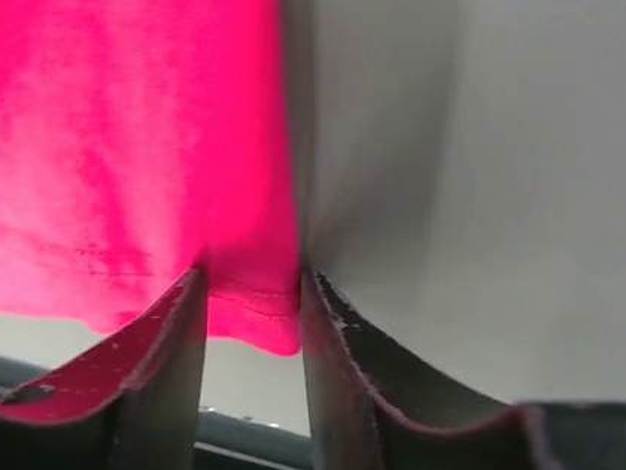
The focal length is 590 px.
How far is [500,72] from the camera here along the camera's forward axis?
0.378ft

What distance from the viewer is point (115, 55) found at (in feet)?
0.407

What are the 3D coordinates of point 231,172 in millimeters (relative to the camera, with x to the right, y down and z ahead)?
(-19, -14, 131)

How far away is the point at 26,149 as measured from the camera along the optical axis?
14.1 centimetres

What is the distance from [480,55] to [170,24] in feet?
0.207

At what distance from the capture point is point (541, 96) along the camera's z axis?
0.116 m

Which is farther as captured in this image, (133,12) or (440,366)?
(440,366)

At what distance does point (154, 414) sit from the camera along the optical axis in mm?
73

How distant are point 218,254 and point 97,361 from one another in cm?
6.0

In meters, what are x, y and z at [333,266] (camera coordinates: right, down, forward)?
(0.005, 0.008, 0.147)

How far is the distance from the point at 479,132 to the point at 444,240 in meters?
0.027

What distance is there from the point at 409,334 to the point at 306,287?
3.7 centimetres

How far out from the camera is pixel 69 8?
0.399ft

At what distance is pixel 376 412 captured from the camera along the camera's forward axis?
0.066 meters

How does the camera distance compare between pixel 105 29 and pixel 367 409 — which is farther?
pixel 105 29

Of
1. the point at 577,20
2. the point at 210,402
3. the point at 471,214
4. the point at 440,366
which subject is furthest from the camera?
the point at 210,402

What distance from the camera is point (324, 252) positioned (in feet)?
0.478

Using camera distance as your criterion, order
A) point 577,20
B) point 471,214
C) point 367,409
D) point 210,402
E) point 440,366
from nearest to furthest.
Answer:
point 367,409
point 577,20
point 471,214
point 440,366
point 210,402

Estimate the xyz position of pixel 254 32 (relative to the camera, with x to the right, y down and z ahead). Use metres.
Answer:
(-0.012, -0.041, 0.116)

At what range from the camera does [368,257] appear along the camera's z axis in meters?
0.144

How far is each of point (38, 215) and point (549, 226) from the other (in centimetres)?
12.5

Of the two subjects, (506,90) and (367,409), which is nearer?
(367,409)

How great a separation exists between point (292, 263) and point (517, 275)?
2.04 inches
